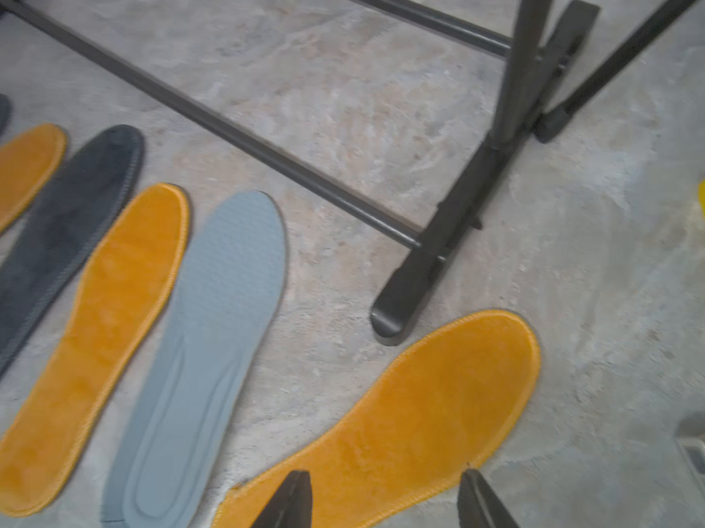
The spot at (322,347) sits 0.238m from the camera.
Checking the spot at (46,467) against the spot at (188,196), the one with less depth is the spot at (46,467).
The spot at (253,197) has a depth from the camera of 0.294m.
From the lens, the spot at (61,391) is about 0.255m away.
